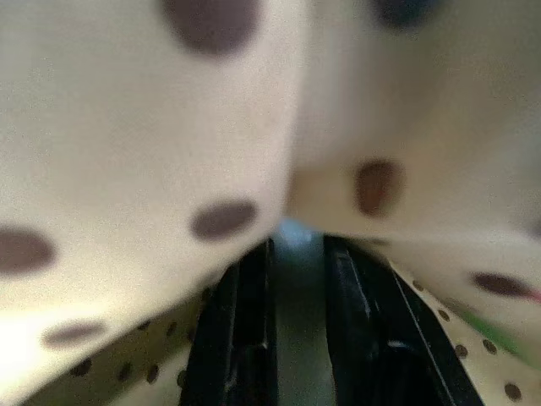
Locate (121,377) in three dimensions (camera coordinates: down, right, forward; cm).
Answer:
(3.9, -3.2, 7.4)

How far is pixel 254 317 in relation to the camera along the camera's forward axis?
6.3cm

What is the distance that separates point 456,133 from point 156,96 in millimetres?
43

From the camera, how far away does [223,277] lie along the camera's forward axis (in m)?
0.072

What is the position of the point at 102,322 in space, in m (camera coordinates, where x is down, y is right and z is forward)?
(0.023, -0.032, 0.064)

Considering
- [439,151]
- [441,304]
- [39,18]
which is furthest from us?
[441,304]

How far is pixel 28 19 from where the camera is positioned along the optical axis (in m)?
0.037

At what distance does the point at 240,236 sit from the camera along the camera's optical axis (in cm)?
6.9

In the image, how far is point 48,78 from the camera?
0.118 ft

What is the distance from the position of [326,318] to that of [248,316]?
0.96 inches

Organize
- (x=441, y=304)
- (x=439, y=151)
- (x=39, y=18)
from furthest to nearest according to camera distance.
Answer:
(x=441, y=304) → (x=439, y=151) → (x=39, y=18)

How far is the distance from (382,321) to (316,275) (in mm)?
20

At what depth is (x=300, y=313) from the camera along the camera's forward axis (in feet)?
0.279

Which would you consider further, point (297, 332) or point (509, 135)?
point (297, 332)

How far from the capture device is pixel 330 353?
0.243ft

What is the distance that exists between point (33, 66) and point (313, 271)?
6.7 cm

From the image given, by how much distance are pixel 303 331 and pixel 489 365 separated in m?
0.049

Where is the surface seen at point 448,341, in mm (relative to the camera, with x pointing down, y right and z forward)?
(26, 34, 62)

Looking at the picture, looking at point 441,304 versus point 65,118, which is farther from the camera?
point 441,304

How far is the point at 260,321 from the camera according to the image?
0.204 feet

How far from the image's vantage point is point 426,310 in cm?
6.7

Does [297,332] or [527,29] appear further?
[297,332]

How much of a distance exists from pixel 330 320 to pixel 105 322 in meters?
0.047
